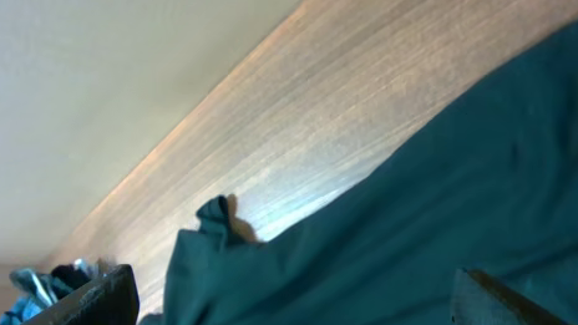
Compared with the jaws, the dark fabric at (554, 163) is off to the right.
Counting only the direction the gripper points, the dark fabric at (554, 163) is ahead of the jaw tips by 6.1 inches.
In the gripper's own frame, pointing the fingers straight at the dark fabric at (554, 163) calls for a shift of 6.3 inches to the right and 2.0 inches down.
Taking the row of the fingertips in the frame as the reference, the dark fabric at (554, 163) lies above it.
